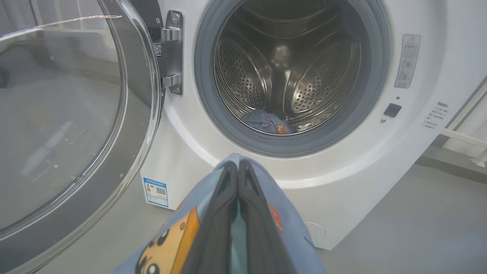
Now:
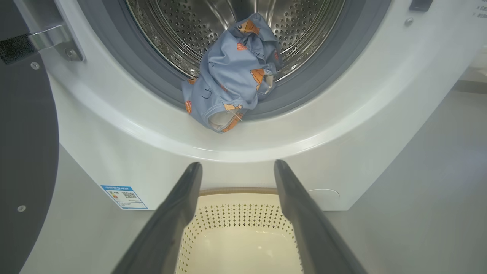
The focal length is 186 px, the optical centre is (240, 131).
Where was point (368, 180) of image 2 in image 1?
[350, 225]
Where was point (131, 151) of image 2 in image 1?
[183, 158]
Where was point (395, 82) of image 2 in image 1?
[373, 154]
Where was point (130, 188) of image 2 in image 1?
[164, 185]
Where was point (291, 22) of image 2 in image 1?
[311, 92]
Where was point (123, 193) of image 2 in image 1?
[157, 188]
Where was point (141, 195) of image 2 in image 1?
[169, 194]
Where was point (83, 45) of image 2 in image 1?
[187, 87]
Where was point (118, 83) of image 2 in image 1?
[196, 113]
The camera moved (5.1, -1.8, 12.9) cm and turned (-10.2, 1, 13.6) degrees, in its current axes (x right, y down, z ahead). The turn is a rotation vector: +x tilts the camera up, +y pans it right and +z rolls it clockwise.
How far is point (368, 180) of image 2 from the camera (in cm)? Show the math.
Same point in image 1: (350, 225)
Lens distortion: small
Corrected for the turn = (350, 225) rotated by (10.2, -1, -13.6) degrees = (354, 161)
Parallax in y = 161 − 180 = -19 px
Pixels from centre = 161 − 131 = 30 px
Depth = (focal length × move down − pixels from centre × move ahead) / parallax = (186 × (-1.8) − 30 × 12.9) / (-19) = (-334.8 − 387) / (-19) = -721.8 / (-19) = 38.0 cm
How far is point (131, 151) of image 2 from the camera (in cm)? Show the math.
Same point in image 1: (183, 158)
Lens distortion: small
Corrected for the turn = (183, 158) rotated by (10.2, -1, -13.6) degrees = (184, 138)
Parallax in x = 184 − 131 = 53 px
Pixels from centre = 184 − 240 = -56 px
Depth = (focal length × move right − pixels from centre × move ahead) / parallax = (186 × 5.1 − (-56) × 12.9) / 53 = (948.6 − (-722.4)) / 53 = 1671 / 53 = 31.5 cm
